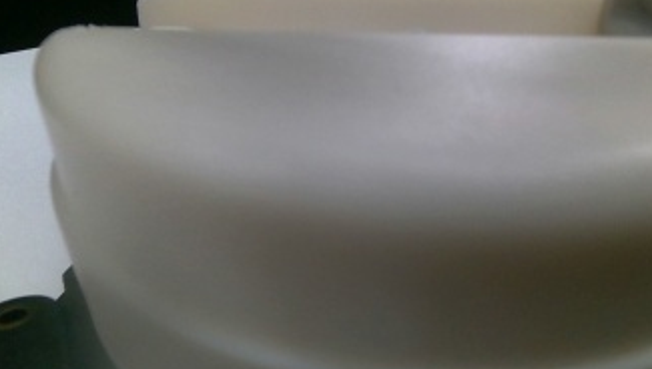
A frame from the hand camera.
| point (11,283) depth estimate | 15.8 cm. |
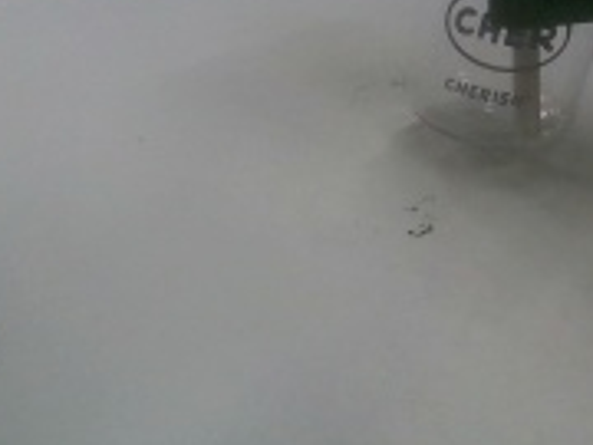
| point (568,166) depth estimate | 32.7 cm. |
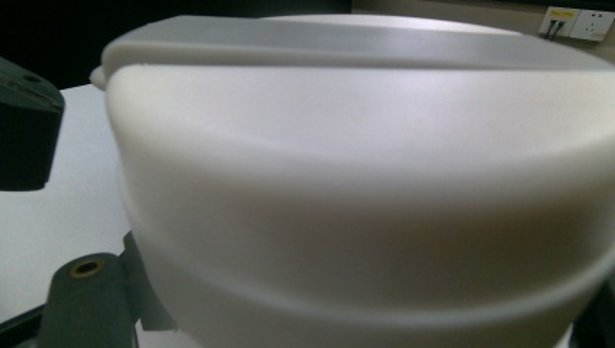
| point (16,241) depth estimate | 16.6 cm. |
